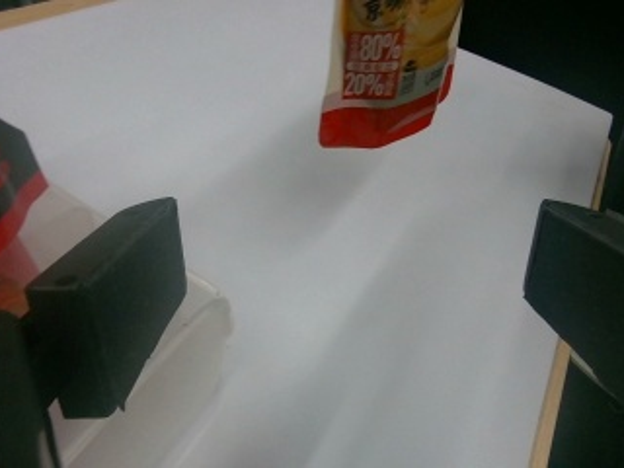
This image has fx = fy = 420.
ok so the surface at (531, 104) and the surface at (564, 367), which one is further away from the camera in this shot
the surface at (531, 104)
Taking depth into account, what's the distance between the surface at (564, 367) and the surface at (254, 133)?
26.7 cm
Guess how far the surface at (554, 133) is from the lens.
41.3 cm
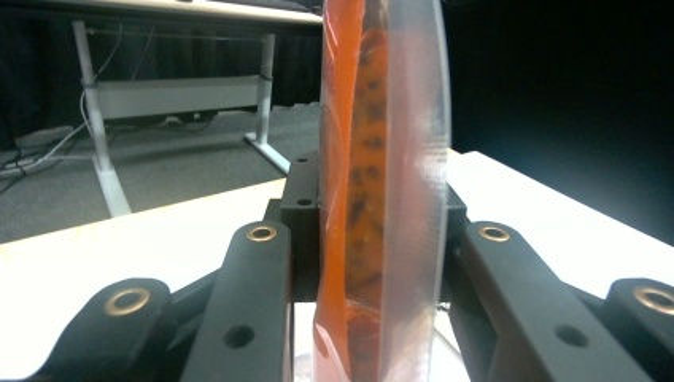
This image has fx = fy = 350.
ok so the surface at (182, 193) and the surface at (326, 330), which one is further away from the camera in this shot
the surface at (182, 193)
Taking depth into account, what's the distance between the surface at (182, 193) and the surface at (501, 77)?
129.2 cm
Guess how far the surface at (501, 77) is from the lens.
104.5 cm
